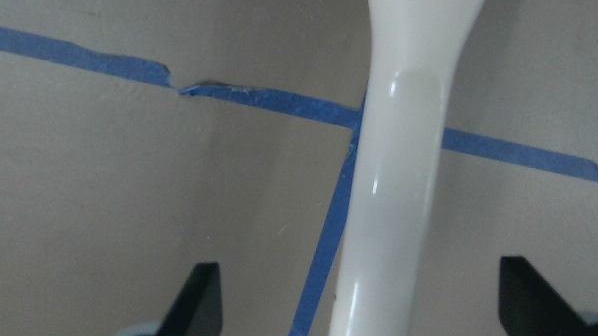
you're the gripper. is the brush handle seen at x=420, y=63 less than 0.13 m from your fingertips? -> Yes.
